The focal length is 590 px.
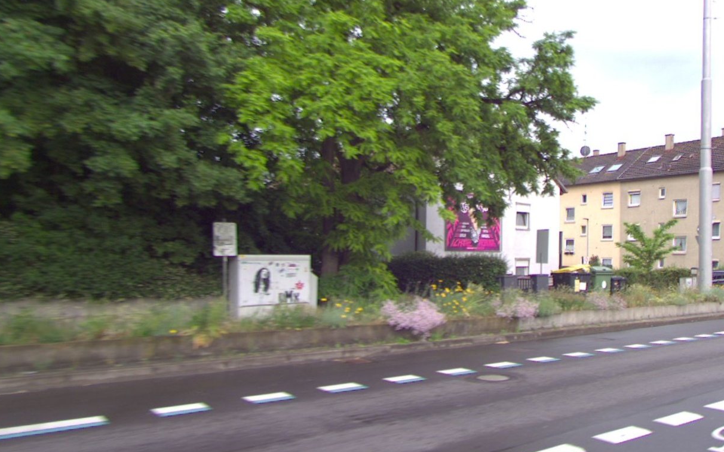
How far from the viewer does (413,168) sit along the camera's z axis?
14176mm

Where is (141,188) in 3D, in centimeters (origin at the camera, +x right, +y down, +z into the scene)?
(-432, -69, 1246)

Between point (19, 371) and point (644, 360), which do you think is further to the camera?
point (644, 360)

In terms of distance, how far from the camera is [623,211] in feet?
153

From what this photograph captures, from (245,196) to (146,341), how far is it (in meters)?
4.52

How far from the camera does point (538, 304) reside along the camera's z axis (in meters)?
13.3

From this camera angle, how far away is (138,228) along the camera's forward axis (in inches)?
504

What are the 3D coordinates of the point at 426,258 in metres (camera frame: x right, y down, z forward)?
(2.42, 1.17, 21.74)

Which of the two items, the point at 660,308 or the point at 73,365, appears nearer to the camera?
the point at 73,365

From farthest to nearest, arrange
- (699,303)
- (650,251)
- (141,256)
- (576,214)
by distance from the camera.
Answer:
(576,214) → (650,251) → (699,303) → (141,256)

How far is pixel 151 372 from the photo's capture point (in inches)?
331

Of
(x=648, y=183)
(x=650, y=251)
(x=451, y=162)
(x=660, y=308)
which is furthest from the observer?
(x=648, y=183)

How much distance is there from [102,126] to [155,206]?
8.62 feet

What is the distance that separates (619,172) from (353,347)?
4378cm

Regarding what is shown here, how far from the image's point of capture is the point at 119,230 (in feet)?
42.4

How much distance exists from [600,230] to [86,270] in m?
44.4

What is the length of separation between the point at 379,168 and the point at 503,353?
1107cm

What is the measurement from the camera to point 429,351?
35.4 feet

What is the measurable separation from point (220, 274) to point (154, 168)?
327cm

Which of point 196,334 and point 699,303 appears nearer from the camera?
point 196,334

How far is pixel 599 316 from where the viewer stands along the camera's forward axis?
14828 millimetres

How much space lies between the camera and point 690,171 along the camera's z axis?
138 ft

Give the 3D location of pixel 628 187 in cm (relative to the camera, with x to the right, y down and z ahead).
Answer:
(2174, -305, 4654)
